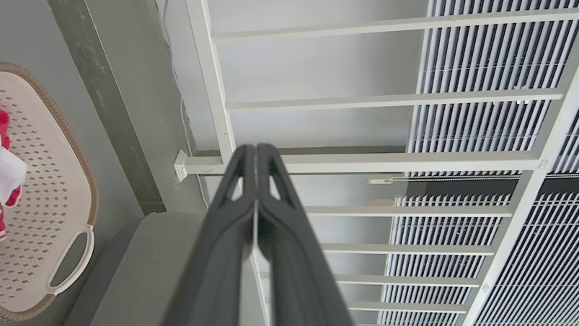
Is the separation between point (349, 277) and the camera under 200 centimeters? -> Yes
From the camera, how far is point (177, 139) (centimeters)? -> I'd say 104 centimeters.
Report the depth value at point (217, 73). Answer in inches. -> The camera is 32 inches from point (217, 73).
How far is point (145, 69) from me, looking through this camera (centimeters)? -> Around 82 centimeters.
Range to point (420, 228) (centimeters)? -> Somewhere near 121 centimeters.
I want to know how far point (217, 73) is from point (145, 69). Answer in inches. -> Roughly 7 inches.
